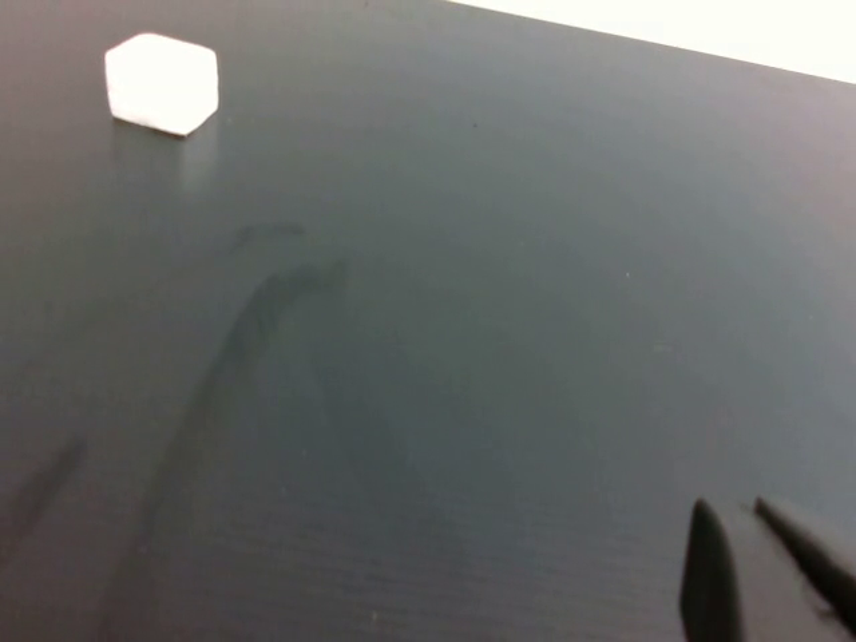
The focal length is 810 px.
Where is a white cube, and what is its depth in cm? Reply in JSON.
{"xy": [162, 79], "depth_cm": 32.0}
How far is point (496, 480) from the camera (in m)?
0.23
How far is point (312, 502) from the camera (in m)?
0.21
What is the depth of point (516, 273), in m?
0.30
